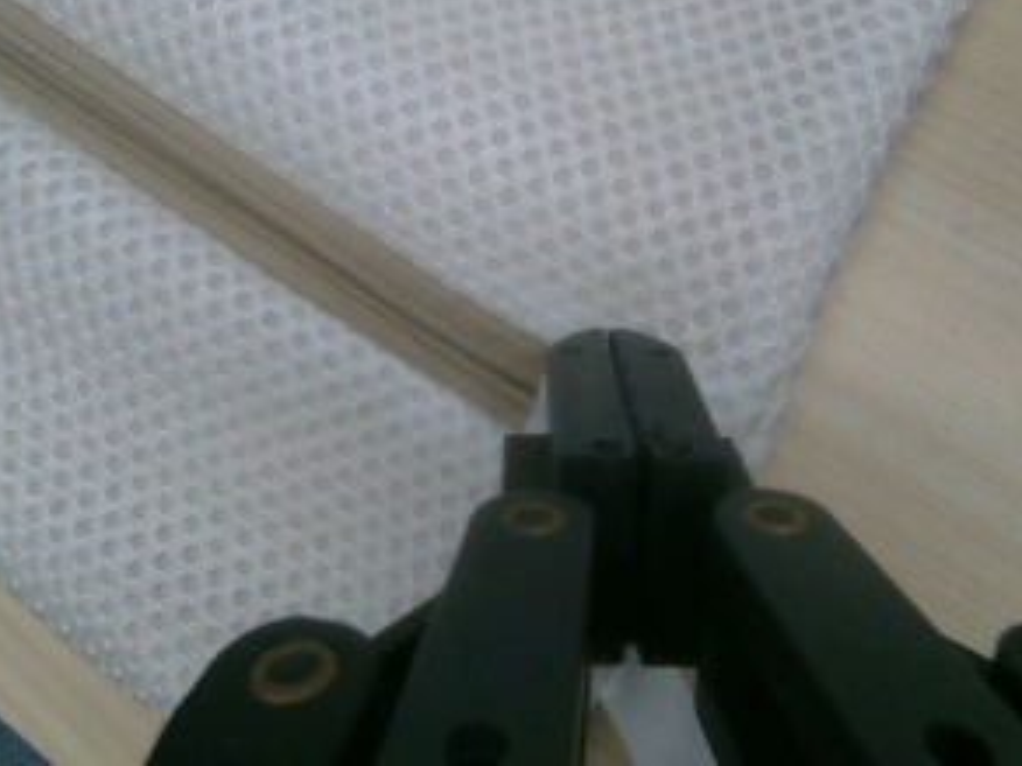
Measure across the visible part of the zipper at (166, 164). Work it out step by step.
True size ≈ 1.4 cm
Opposite edges: (149, 192), (193, 124)
Size in the image = sqrt((193 - 149)^2 + (192 - 124)^2) = 81 px
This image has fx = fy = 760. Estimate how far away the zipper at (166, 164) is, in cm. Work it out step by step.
Depth = focal length * true size / size in the image = 760 * 1.4 / 81 = 13.1 cm
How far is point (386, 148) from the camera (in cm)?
12.3
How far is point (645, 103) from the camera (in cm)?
12.2
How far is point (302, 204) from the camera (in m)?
0.128
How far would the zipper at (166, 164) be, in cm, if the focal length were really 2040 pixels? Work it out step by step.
Depth = focal length * true size / size in the image = 2040 * 1.4 / 81 = 35.3 cm
